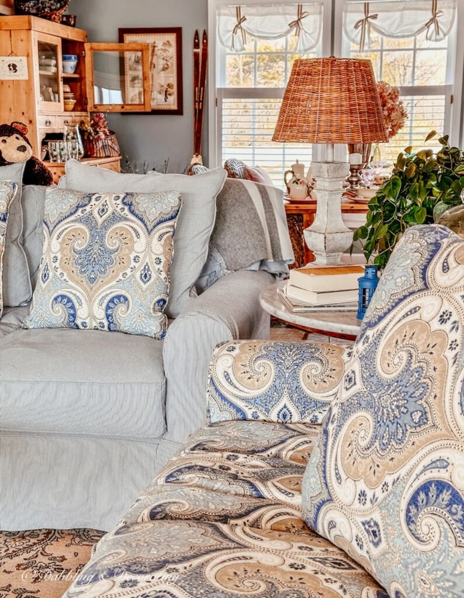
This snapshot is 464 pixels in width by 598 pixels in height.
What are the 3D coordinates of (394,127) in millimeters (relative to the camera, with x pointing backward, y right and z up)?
(-4457, 1016, 1074)

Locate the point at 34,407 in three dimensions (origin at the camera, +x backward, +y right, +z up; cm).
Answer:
(-195, -54, -30)

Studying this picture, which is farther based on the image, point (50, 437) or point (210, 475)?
point (50, 437)

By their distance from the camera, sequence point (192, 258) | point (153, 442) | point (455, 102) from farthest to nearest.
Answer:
1. point (455, 102)
2. point (192, 258)
3. point (153, 442)

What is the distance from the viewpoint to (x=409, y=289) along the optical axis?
1.05 m

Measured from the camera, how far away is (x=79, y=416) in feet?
6.40

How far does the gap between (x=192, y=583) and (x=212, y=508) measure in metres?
0.26

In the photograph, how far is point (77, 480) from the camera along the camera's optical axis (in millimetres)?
2006

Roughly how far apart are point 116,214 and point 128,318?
1.08 ft

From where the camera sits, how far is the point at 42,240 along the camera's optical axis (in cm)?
252

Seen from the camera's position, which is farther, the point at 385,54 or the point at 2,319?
the point at 385,54

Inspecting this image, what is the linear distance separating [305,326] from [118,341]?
1.82ft

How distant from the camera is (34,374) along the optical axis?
6.38 feet

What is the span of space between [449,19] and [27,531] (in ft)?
15.2

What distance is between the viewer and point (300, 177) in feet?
13.4

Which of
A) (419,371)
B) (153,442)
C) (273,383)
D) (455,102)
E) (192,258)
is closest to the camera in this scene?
(419,371)

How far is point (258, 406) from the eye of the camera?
1517 millimetres

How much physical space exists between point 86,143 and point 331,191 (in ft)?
11.0

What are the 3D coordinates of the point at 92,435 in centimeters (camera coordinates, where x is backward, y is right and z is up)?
(-199, -39, -38)

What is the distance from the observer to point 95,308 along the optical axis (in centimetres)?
220

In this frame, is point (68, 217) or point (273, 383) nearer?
point (273, 383)

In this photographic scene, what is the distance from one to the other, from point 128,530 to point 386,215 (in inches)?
47.4

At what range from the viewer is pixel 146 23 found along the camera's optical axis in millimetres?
5488
